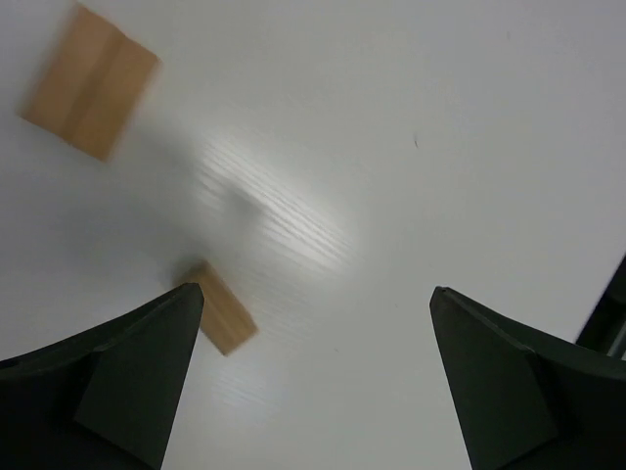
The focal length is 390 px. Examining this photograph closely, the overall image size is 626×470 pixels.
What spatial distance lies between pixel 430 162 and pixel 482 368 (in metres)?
0.26

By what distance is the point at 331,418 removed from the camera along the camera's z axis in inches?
13.59

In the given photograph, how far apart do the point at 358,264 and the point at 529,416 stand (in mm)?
250

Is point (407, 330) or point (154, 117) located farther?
point (407, 330)

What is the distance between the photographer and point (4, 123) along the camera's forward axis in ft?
0.76

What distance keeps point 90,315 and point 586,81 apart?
48.8 centimetres

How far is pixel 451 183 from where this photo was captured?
0.35 m

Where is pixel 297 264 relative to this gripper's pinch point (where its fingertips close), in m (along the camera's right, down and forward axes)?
(-0.015, -0.001, 0.161)

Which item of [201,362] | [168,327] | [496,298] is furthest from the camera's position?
[496,298]

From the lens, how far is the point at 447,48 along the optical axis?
1.058ft

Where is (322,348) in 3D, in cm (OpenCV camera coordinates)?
(0.2, 9.3, 33.0)

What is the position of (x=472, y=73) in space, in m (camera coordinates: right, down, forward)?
(0.134, -0.145, 0.335)

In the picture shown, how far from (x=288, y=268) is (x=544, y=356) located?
0.24 m

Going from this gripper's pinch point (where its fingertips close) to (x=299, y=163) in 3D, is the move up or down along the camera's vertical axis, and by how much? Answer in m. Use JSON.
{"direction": "up", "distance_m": 0.081}

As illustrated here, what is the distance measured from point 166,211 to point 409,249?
20.3cm

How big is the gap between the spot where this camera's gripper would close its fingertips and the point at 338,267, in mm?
175

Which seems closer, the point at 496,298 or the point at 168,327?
the point at 168,327

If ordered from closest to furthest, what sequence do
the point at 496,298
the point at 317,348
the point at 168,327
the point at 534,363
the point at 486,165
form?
the point at 534,363 < the point at 168,327 < the point at 317,348 < the point at 486,165 < the point at 496,298

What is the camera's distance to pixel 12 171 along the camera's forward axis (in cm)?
23.7

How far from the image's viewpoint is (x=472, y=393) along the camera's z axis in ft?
0.36

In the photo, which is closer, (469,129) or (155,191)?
(155,191)

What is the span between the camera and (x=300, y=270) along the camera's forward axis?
312 mm

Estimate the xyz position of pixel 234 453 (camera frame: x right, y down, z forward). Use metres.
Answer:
(-0.072, 0.179, 0.319)

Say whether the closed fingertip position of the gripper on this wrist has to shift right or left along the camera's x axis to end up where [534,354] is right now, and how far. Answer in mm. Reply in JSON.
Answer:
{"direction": "right", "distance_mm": 48}

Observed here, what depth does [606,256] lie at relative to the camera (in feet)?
1.42

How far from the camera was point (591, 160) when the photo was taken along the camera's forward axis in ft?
1.31

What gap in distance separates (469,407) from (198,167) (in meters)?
0.23
